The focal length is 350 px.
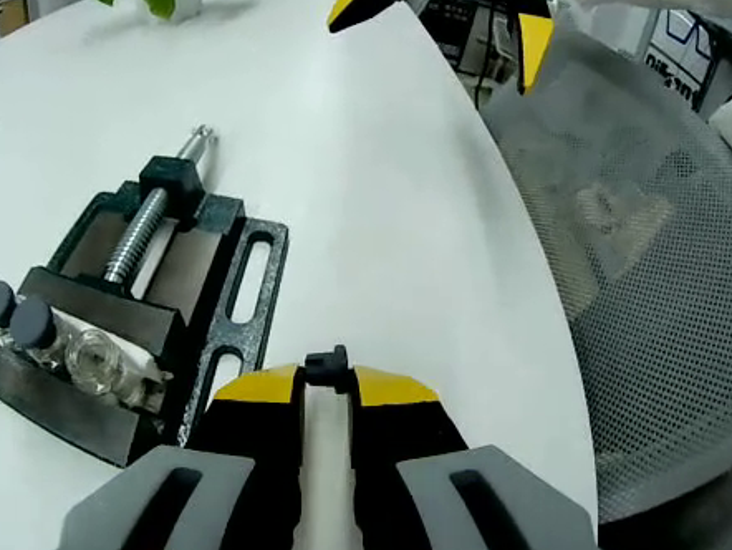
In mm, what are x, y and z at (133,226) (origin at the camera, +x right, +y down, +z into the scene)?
(-107, -19, 135)

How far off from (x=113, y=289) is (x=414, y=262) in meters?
0.164

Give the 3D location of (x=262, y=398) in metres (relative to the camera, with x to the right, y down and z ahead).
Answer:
(-0.028, 0.035, 0.091)

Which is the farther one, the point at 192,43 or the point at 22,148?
the point at 192,43

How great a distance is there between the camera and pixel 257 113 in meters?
0.284

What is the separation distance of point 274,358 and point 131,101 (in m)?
0.303

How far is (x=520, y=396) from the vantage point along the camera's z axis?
0.564 feet

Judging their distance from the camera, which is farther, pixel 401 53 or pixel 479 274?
pixel 401 53

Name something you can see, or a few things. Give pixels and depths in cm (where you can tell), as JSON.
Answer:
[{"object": "small dark rubber stopper", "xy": [325, 365], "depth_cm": 13.0}, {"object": "mesh chair", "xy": [640, 280]}]

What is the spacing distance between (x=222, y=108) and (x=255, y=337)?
0.236 m

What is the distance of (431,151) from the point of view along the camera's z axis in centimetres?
30.1

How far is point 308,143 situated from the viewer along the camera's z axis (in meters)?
0.269

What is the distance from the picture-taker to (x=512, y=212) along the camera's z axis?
270 millimetres

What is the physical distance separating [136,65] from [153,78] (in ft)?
0.227

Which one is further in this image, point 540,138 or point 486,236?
point 540,138

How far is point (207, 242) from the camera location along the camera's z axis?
15.7 cm

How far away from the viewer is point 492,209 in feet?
0.873

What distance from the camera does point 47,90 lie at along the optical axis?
0.254m
